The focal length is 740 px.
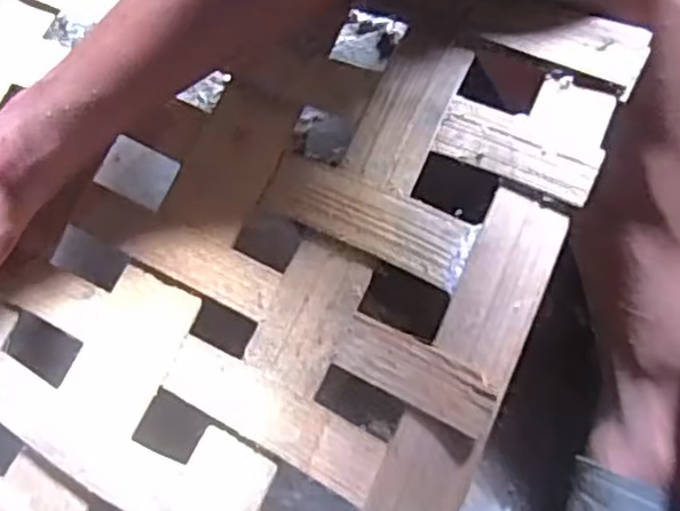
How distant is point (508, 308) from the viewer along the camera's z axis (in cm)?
31.3

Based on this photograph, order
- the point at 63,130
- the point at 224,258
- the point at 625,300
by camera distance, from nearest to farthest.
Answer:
1. the point at 63,130
2. the point at 224,258
3. the point at 625,300

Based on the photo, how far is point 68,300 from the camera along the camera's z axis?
34.0 cm

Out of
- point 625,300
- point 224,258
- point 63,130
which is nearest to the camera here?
point 63,130

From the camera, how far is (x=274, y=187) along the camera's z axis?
13.29 inches

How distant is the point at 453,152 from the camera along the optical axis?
33.4 cm

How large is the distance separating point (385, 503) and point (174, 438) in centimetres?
9.0

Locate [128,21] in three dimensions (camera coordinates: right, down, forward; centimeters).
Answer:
(-8.8, -9.8, 29.1)

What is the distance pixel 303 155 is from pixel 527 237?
0.102 metres

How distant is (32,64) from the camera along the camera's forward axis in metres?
0.381

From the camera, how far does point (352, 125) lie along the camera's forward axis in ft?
1.121

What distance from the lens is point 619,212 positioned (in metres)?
0.382

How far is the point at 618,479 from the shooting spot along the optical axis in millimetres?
390

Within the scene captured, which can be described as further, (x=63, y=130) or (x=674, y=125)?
(x=674, y=125)

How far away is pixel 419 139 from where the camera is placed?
335 millimetres

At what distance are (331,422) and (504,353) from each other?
7.4 cm

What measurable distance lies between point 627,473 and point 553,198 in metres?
0.150

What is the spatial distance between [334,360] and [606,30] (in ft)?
0.616

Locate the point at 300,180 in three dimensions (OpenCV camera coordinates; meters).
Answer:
(-0.019, -0.036, 0.337)

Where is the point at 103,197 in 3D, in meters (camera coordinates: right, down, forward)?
(-0.116, -0.029, 0.349)

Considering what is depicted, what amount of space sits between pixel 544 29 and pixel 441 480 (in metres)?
0.199

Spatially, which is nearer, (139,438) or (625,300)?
(139,438)
